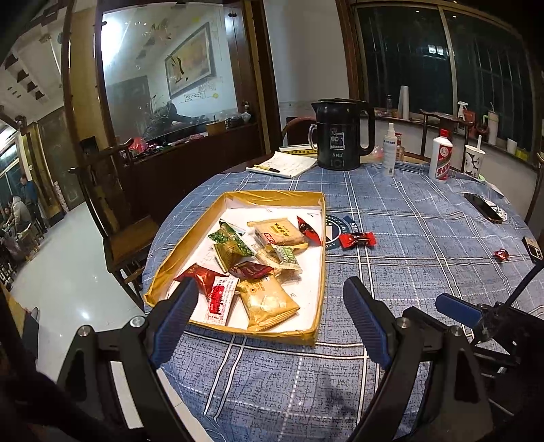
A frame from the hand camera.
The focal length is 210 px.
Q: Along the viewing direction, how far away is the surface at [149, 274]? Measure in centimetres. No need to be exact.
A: 36 cm
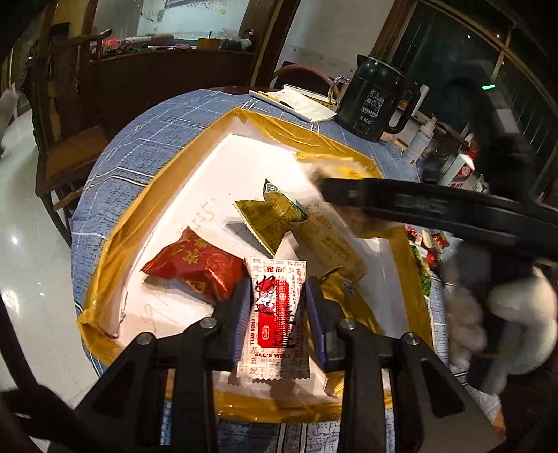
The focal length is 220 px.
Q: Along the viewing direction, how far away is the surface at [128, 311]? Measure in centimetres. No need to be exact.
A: 11 cm
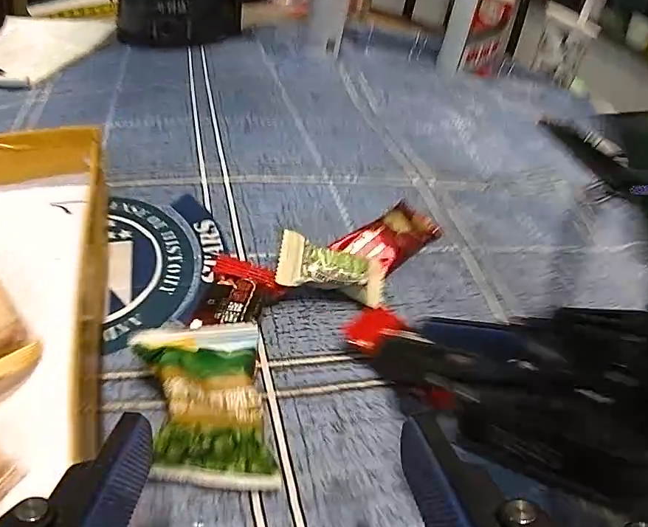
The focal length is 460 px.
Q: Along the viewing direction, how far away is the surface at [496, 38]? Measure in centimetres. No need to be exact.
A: 51 cm
